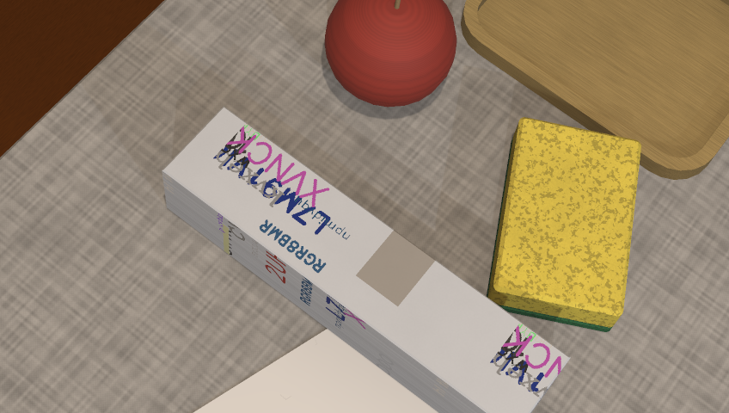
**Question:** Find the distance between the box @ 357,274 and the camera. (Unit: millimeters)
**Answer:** 602

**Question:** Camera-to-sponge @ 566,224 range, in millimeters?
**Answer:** 642

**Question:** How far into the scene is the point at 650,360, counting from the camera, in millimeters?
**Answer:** 643

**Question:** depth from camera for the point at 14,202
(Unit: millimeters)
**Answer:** 652

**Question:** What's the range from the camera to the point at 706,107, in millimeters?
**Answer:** 705

